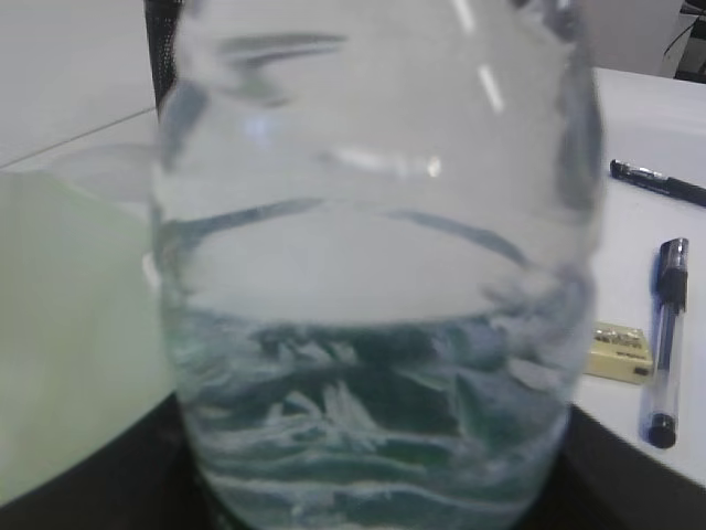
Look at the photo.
**Question:** How far to go forward till I'm level with the pen seen at column 673, row 273? Give it in cm.
**Answer:** The pen seen at column 673, row 273: 15.4 cm.

**Question:** Would you say the pen seen at column 673, row 273 is left or right of the gripper?
**Answer:** I'm going with right.

